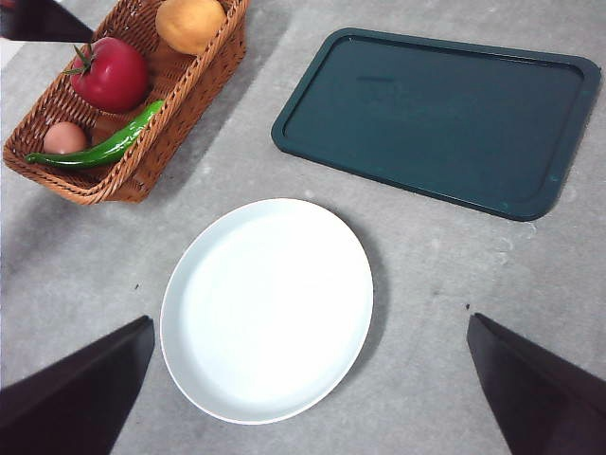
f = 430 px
- True or false: the white plate located at (x=267, y=308) is not smaller than the red tomato located at (x=110, y=73) in real life?
- true
- If a lid made to fit the white plate located at (x=267, y=308) were put over the red tomato located at (x=110, y=73), would it be too small?
- no
- If pixels are streamed from the bottom row upward, does the red tomato located at (x=110, y=73) arrive before the green pepper located at (x=99, y=148)?
- no
